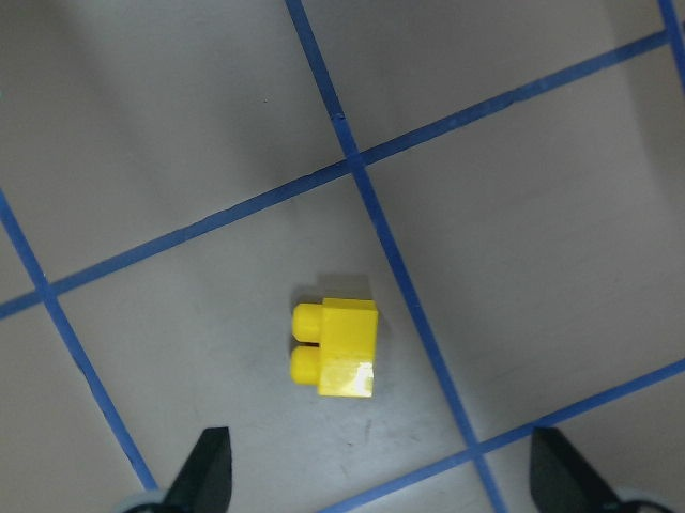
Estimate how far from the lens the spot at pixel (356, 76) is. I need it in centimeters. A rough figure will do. Around 34 centimeters.
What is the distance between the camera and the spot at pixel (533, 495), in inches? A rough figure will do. Somewhere near 6 inches.
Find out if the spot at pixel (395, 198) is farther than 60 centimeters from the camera no
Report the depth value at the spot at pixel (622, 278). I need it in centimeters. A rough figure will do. 37 centimeters from the camera.
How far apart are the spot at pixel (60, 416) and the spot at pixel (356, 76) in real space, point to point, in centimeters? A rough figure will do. roughly 33 centimeters
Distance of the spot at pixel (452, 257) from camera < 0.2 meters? no
